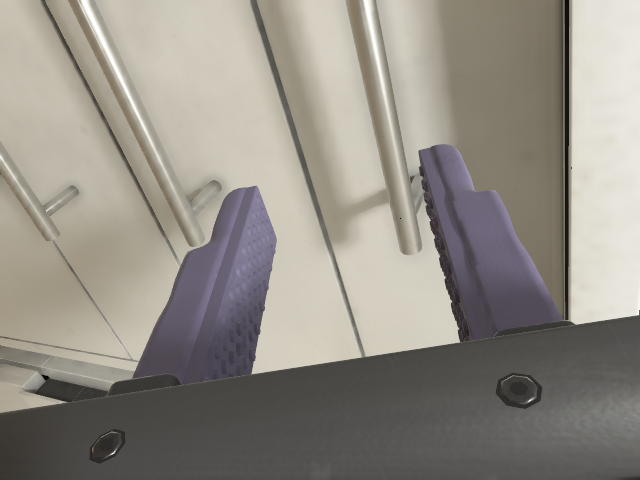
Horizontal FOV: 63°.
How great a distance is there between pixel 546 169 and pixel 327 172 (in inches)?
4.79

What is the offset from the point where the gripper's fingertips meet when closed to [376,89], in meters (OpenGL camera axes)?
(0.017, 0.052, -0.069)

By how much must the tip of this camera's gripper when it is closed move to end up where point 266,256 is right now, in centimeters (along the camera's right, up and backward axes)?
(-2.2, -1.7, 0.9)

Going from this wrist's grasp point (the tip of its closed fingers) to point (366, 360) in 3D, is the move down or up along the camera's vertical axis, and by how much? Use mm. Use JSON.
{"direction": "down", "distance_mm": 28}

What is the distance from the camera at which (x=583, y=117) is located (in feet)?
0.66

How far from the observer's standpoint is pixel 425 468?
5.2cm

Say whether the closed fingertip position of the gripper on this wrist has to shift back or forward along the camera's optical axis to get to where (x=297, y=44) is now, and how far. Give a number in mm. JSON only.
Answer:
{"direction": "forward", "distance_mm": 119}

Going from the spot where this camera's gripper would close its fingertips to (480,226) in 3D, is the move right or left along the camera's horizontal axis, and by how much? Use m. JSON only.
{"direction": "right", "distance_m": 0.026}

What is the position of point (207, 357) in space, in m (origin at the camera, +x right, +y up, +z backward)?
(-0.021, -0.022, -0.095)

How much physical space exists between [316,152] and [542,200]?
0.13m

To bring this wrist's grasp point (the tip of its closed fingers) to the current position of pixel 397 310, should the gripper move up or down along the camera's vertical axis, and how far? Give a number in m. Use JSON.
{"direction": "down", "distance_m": 0.062}

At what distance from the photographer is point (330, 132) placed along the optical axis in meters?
0.30

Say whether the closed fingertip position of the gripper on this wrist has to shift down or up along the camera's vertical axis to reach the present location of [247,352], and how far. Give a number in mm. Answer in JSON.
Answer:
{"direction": "down", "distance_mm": 38}

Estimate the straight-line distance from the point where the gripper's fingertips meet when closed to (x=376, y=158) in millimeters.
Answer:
148

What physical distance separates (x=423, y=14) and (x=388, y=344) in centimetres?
23.7

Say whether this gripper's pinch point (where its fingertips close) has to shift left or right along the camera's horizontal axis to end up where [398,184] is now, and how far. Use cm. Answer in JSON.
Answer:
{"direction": "right", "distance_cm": 3.0}

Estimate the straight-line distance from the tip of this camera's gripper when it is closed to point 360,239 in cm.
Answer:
18.6

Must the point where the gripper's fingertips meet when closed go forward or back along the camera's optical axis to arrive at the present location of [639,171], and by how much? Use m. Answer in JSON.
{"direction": "forward", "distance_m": 0.052}

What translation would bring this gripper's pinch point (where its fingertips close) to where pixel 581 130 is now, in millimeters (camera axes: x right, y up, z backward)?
(95, 30, -51)

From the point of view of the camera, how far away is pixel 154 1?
28.8cm
